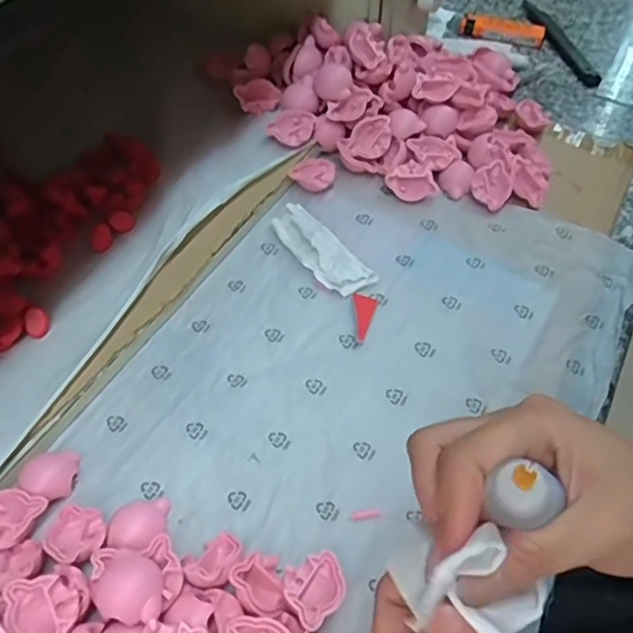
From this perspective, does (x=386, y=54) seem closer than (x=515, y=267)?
No

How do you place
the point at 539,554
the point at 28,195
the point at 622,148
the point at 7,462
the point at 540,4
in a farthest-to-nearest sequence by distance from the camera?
the point at 540,4, the point at 622,148, the point at 28,195, the point at 7,462, the point at 539,554

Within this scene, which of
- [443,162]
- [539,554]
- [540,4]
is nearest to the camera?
[539,554]

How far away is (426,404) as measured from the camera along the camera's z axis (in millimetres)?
354

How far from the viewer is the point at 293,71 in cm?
48.6

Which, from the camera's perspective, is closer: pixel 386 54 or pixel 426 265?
pixel 426 265

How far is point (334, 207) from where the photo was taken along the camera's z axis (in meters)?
0.449

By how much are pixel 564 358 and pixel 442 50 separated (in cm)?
31.2

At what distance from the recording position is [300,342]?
378 mm

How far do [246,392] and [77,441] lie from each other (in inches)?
3.76

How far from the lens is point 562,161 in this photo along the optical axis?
1.611 feet

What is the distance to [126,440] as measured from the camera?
339 mm

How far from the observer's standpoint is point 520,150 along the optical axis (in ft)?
1.556

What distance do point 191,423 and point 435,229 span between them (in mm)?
215

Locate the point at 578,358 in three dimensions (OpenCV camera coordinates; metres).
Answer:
(0.160, 0.026, 0.380)

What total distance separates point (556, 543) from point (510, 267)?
9.65 inches

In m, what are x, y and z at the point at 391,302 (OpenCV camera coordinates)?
(0.048, -0.009, 0.398)

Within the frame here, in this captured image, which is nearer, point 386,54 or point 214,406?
point 214,406

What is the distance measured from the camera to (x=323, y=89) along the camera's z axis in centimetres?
46.5

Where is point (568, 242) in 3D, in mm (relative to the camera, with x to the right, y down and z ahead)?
(173, -51, 427)

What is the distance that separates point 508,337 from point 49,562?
0.279 meters

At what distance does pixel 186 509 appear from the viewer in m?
0.318

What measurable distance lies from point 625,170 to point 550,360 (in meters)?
0.208
